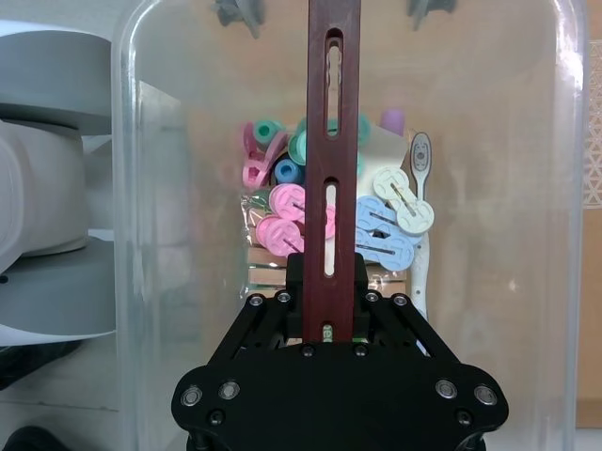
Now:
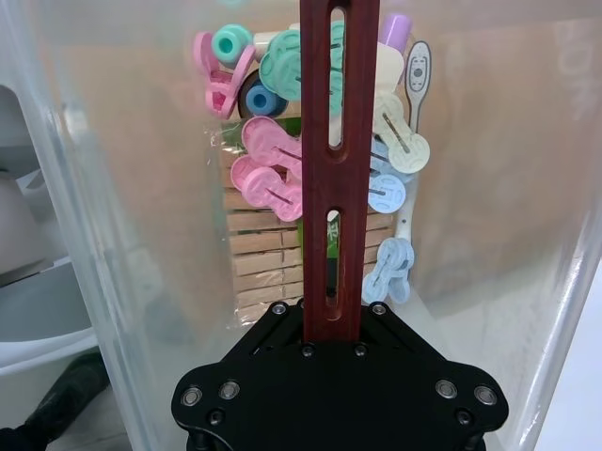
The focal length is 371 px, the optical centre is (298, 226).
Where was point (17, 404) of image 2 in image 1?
out of view
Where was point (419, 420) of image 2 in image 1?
on the gripper
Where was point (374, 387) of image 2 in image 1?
on the gripper
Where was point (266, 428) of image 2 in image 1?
on the gripper
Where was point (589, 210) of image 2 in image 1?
out of view
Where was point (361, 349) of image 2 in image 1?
on the gripper
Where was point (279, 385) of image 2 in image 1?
on the gripper
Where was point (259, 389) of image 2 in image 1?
on the gripper
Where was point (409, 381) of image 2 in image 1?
on the gripper
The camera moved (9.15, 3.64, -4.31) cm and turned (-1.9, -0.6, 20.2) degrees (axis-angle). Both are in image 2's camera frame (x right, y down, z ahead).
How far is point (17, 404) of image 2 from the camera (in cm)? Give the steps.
Same point in image 1: out of view, so can't triangulate
Depth ≈ 98.0 cm
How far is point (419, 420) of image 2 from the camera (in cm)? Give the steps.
Same point in image 1: it moves with the camera, so can't triangulate
Depth ≈ 10.2 cm
